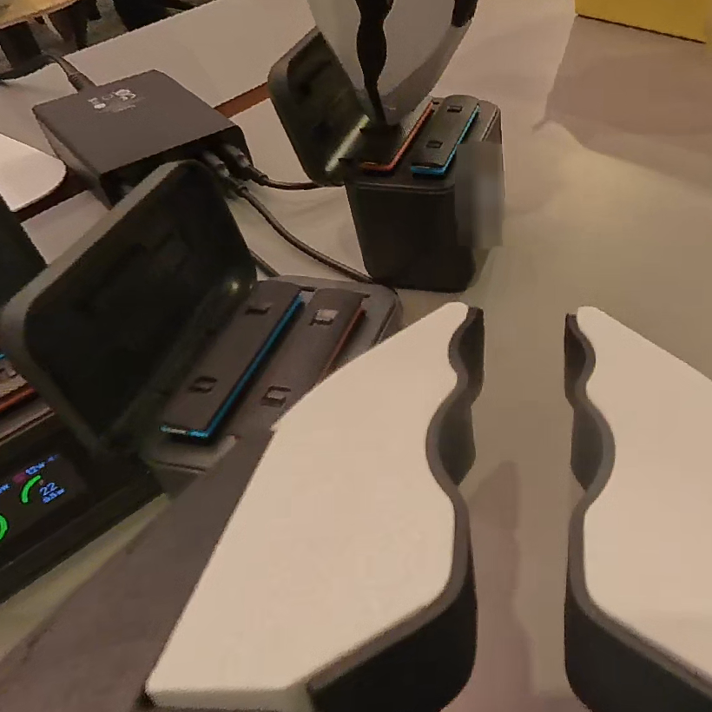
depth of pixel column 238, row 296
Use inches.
9.2 inches
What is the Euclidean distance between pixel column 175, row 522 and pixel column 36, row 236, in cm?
32.2 centimeters
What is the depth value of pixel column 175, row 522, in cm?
8.7 centimeters
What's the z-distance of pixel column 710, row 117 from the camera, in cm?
35.6 centimeters
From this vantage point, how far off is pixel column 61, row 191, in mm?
408 millimeters
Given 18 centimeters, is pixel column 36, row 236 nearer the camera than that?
No
